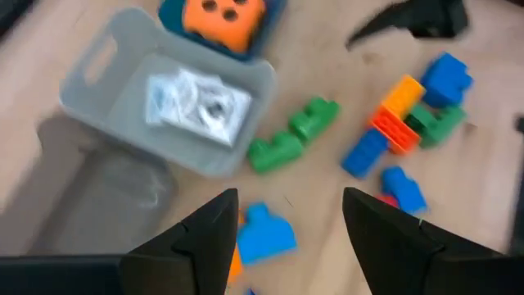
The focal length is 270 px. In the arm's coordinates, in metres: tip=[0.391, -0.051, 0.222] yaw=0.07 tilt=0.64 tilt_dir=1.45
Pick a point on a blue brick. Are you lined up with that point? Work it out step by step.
Blue brick: at (266, 233)
Where the gripper would land if lowered straight down: (248, 216)
Offset right in the image ≈ 0.019 m
Offset up in the image ≈ -0.019 m
Image right, in the arm's axes = (cos(yaw), sin(yaw)) = (cos(0.07), sin(0.07)) = (0.998, 0.070)
Image up, in the arm's axes = (-sin(yaw), cos(yaw)) = (-0.070, 0.998)
Move = offset right × image right + offset up × image up = 0.019 × (0.998, 0.070) + (-0.019) × (-0.070, 0.998) = (0.020, -0.018) m
Target = tip + move = (0.391, -0.051) + (0.020, -0.018) = (0.411, -0.069) m
Distance to move = √(0.020² + (-0.018)²) = 0.027 m
Lined up (within 0.02 m)? 0.027 ≥ 0.02, so no
